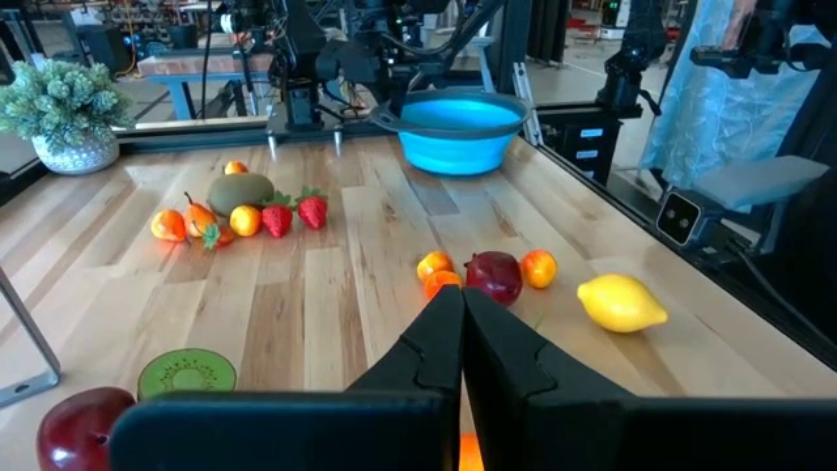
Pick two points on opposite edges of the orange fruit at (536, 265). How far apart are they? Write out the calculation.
Physical span ≈ 3.0 cm
Endpoints: (526, 255), (551, 280)
Apparent span = √((551 - 526)² + (280 - 255)²) = 35 px
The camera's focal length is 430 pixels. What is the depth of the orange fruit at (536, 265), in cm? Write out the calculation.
Distance from the camera = focal length · physical span / apparent span = 430 · 3.0 / 35 = 36.9 cm
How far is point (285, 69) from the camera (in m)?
0.658
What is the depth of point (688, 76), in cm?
215.6
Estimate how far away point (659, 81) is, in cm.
232.0
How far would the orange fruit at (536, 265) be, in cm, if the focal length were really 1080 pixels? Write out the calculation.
Distance from the camera = focal length · physical span / apparent span = 1080 · 3.0 / 35 = 92.6 cm
